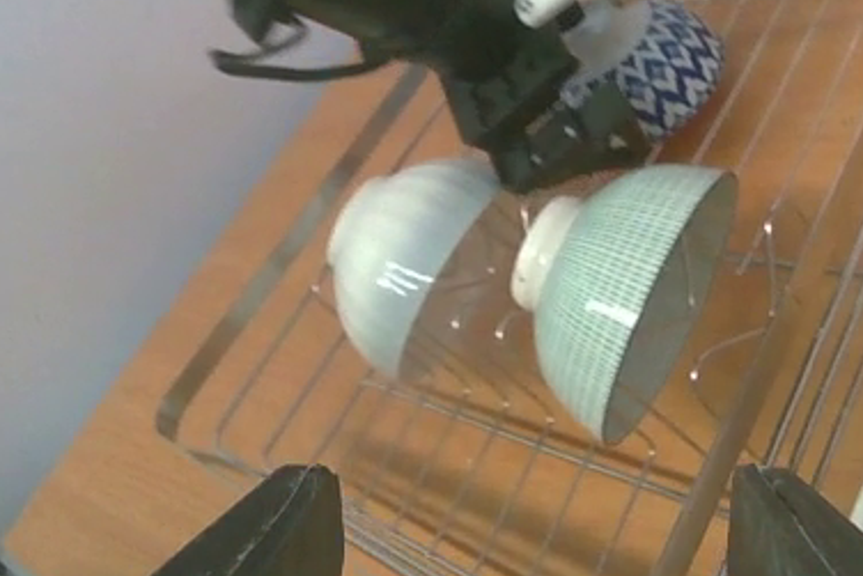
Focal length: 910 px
Q: in this photo, which way does the blue-patterned bowl near (652, 47) have to slide to end up at the white bowl near (395, 235): right or left? Return JSON.
A: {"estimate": "left"}
Q: To reach the white bowl near (395, 235) in this image, which way should the blue-patterned bowl near (652, 47) go vertically? Return JSON.
A: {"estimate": "down"}
